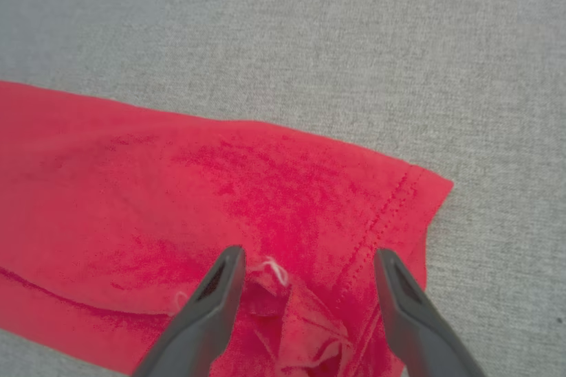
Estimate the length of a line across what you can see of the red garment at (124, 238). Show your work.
True span ≈ 12.6 cm
Edge pixels: (95, 363), (156, 110)
Span in the image = √((156 − 95)² + (363 − 110)²) = 260 px
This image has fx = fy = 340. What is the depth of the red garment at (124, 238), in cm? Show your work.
Distance = focal length × true span ÷ span in the image = 340 × 12.6 ÷ 260 = 16.5 cm
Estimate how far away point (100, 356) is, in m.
0.155
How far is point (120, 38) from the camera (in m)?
0.205
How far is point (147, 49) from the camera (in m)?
0.197
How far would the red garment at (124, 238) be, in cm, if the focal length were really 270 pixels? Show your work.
Distance = focal length × true span ÷ span in the image = 270 × 12.6 ÷ 260 = 13.1 cm
